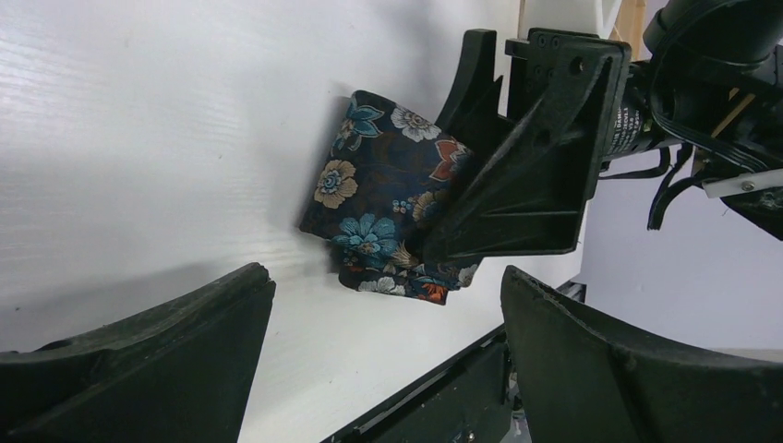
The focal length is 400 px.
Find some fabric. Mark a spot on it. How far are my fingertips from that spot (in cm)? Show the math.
Where the fingertips would meet: at (384, 270), depth ≈ 14.9 cm
Fabric: at (398, 171), depth ≈ 19.7 cm
Ahead = object depth − fingertip depth = 19.7 − 14.9 = 4.8 cm
Right of the fingertips ≈ 0.5 cm
Down from the fingertips ≈ -4.3 cm
Distance = √(ahead² + right² + down²) = √(4.8² + 0.5² + (-4.3)²) = 6.5 cm
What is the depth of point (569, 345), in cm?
8.6
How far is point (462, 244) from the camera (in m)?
0.203
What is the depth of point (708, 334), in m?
0.688
